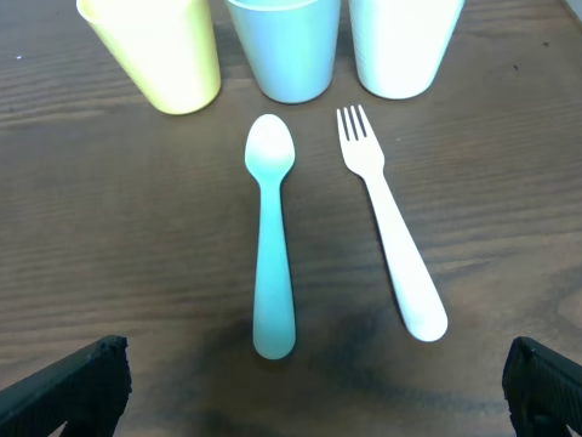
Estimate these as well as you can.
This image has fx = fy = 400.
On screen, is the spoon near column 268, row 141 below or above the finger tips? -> The spoon near column 268, row 141 appears above the finger tips in the 2D image.
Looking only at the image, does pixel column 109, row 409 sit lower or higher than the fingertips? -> In the image, pixel column 109, row 409 appears lower than the fingertips.
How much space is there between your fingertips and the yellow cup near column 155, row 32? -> That's about 8.4 inches.
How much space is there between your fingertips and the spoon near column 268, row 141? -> That's about 7.6 inches.
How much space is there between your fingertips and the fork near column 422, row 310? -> That's about 4.9 inches.
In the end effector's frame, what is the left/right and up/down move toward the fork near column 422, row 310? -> You'd move 2.3 inches right and 2.4 inches down.
